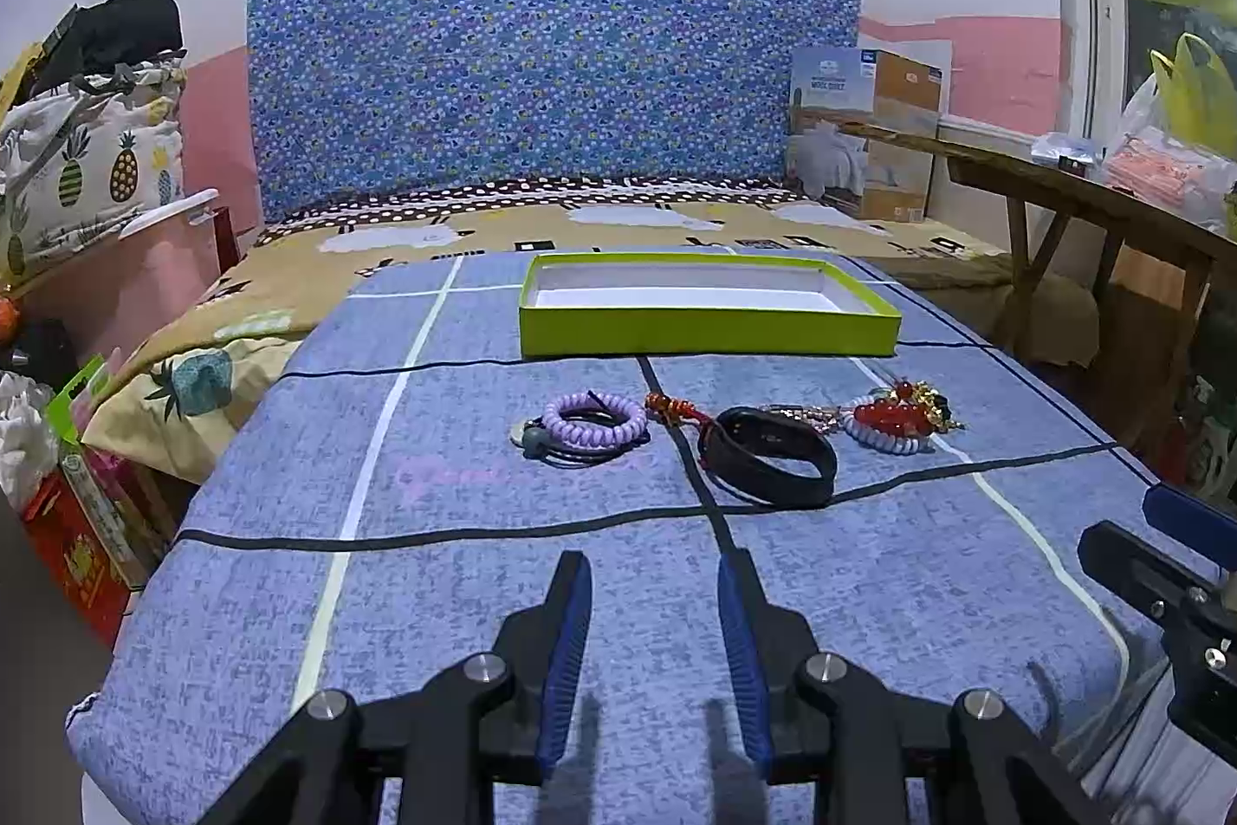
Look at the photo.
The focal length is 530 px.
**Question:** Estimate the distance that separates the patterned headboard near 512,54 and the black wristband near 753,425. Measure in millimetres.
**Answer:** Roughly 1483 millimetres in a straight line.

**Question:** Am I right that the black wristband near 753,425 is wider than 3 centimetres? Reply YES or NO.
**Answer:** YES.

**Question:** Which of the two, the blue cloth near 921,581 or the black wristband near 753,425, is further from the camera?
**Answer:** The black wristband lies farther out.

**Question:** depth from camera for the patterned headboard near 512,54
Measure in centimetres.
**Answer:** Depth: 120.1 centimetres.

